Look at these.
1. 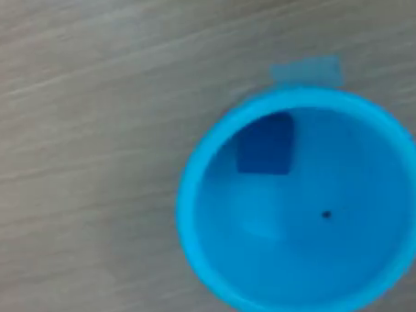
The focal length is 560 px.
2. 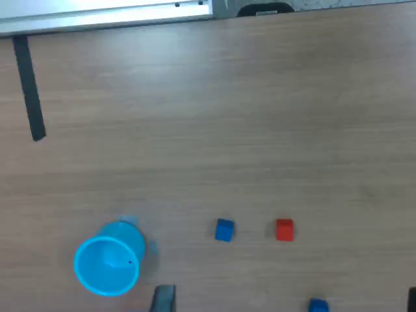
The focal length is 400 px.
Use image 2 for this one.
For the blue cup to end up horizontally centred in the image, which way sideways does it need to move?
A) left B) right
B
